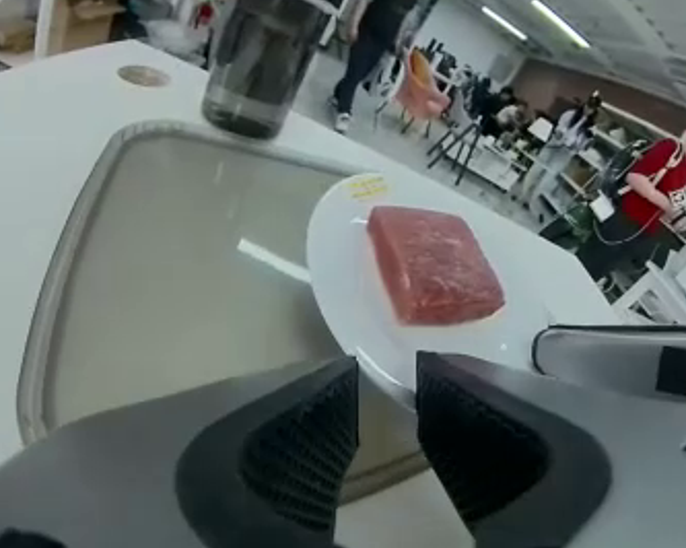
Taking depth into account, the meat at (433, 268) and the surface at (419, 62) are 147.2 inches apart.
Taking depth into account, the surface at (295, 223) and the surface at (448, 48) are 209.9 inches apart.
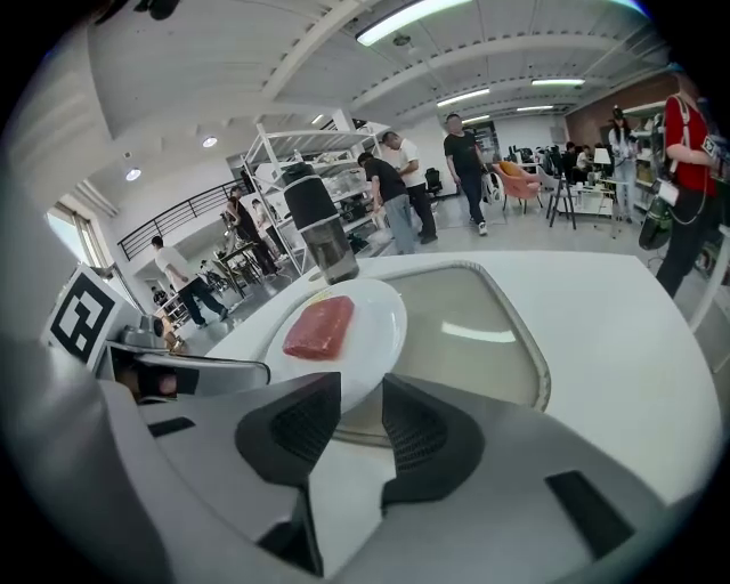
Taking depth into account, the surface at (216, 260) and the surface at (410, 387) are 132.3 inches apart.
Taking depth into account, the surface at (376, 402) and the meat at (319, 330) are 3.2 inches apart.
